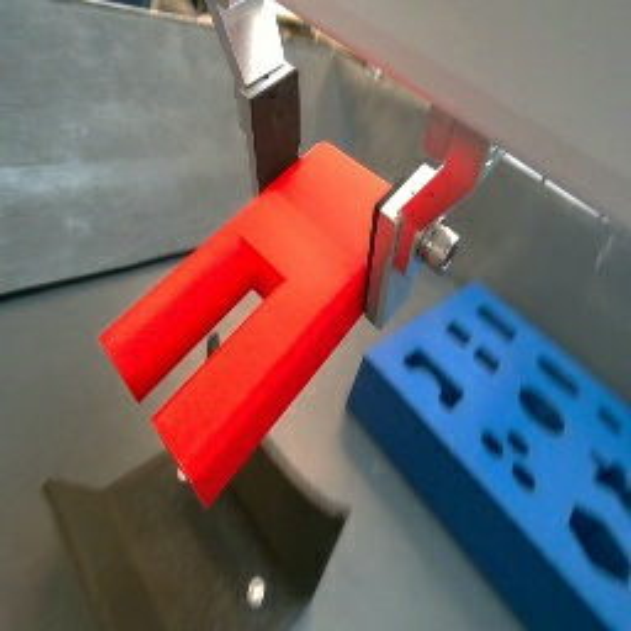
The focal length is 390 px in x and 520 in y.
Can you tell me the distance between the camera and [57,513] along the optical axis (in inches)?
7.63

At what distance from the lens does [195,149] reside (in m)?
0.444

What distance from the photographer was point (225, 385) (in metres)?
0.109

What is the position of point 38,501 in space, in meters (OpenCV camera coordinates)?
(-0.163, 0.084, 0.229)

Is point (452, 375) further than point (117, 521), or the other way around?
point (452, 375)

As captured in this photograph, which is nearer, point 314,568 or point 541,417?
point 314,568

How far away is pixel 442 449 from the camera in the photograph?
287mm

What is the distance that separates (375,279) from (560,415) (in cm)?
31.8

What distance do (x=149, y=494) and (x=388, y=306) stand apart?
19.2 cm

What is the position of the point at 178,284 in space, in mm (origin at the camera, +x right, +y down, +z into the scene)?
(-44, -8, 130)

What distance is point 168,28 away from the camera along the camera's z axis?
44.1cm

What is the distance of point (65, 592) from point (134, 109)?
1.118ft

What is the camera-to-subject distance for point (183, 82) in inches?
17.51

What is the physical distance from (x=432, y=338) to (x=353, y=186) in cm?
24.8

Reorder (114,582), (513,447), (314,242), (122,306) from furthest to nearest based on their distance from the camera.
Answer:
(122,306), (513,447), (114,582), (314,242)

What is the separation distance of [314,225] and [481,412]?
245 millimetres

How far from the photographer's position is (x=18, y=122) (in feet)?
1.087

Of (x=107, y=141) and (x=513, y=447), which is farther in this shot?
(x=107, y=141)

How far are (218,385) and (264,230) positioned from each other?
1.90 inches

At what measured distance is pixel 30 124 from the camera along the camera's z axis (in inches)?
13.28

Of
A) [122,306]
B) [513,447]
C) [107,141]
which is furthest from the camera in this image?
[107,141]

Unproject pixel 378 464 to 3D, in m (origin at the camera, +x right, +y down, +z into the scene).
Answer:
(0.059, 0.094, 0.321)

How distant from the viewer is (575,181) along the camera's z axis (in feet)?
0.209
